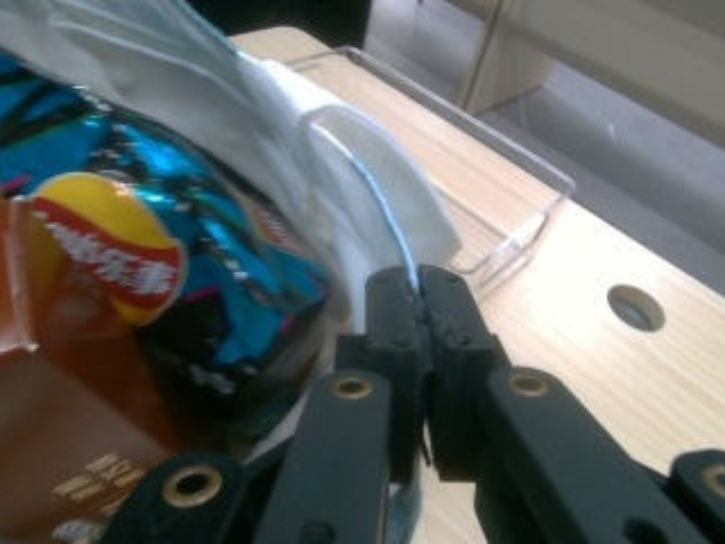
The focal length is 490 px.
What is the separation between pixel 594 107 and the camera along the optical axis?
209.9 centimetres

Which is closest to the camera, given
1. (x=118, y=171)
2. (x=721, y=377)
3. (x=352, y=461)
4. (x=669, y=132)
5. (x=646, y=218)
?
(x=352, y=461)

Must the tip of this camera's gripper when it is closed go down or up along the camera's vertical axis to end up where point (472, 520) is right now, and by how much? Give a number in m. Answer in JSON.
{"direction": "down", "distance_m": 0.132}

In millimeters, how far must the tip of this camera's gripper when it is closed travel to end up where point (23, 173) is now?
137

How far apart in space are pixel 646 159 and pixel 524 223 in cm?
175.4

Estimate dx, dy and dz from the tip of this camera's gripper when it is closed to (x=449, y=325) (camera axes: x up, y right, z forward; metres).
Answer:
(-0.002, 0.005, -0.027)

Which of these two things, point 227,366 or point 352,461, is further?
point 227,366

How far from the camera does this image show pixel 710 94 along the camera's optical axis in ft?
4.237

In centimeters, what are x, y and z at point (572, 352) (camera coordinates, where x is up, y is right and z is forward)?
(-6.0, 15.6, 36.4)

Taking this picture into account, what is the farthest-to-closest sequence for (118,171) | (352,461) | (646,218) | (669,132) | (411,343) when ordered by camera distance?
(669,132) > (646,218) > (118,171) > (411,343) > (352,461)

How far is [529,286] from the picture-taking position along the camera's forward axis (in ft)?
1.320

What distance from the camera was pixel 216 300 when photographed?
161 millimetres

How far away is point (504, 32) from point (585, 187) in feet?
1.923

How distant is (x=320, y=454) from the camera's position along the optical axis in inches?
2.22

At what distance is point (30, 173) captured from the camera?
0.531 feet

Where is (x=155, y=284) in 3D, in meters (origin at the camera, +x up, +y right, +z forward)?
(-0.004, -0.067, 0.160)

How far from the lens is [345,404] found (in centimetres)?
6.5

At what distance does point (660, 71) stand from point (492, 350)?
1.608 meters

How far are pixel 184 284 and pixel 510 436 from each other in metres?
0.125

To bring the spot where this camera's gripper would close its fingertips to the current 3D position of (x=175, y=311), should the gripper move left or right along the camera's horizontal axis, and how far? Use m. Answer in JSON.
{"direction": "left", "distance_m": 0.071}

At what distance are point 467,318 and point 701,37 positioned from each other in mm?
1564

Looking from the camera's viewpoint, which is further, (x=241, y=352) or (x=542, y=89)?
(x=542, y=89)

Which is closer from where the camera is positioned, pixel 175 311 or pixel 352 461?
pixel 352 461

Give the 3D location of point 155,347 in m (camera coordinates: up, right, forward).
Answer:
(-0.026, -0.071, 0.170)

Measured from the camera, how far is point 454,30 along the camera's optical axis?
7.870ft

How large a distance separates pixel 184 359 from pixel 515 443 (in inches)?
5.38

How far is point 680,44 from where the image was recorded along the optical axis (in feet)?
4.221
